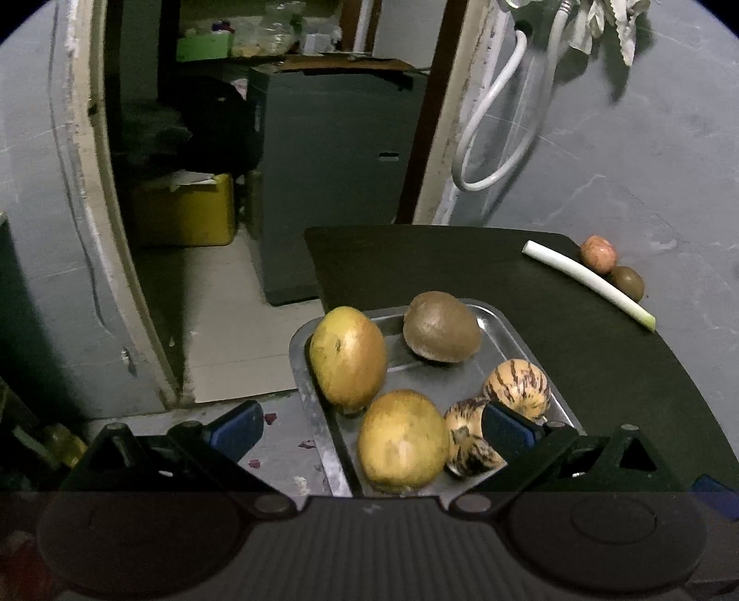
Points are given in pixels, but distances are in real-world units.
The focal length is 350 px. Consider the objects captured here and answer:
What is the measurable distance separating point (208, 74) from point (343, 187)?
1.048 m

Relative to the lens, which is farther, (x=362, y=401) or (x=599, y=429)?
(x=599, y=429)

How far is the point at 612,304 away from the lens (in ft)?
1.375

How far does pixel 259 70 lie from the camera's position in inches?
31.87

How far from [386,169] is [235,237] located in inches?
35.53

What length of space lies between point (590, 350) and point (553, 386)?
113mm

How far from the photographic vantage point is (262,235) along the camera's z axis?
107.1 centimetres

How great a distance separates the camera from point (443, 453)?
7.14 inches

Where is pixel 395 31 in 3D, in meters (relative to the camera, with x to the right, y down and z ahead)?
(0.082, -1.177, 1.024)

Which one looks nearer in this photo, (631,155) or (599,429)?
(599,429)

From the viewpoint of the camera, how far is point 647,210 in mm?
391

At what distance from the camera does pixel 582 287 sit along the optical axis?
43.0 cm

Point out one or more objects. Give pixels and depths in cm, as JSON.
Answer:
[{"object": "metal tray", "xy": [508, 333], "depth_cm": 30.6}]

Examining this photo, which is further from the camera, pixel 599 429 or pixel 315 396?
pixel 599 429

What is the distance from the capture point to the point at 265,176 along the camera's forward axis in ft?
3.006

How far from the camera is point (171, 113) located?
1.019 m

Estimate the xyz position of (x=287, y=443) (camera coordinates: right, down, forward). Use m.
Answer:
(-0.259, 0.364, 0.950)

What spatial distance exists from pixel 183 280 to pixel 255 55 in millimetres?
1150
